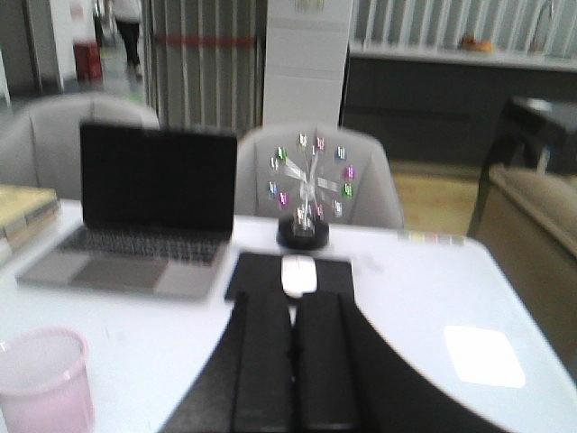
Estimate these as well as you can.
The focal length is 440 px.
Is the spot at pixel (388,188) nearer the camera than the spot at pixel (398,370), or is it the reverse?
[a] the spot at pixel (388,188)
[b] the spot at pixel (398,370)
b
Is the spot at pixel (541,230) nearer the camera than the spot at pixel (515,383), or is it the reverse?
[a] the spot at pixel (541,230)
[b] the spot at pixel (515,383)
b
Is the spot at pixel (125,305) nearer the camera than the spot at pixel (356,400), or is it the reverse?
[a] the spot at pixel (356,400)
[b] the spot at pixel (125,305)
a
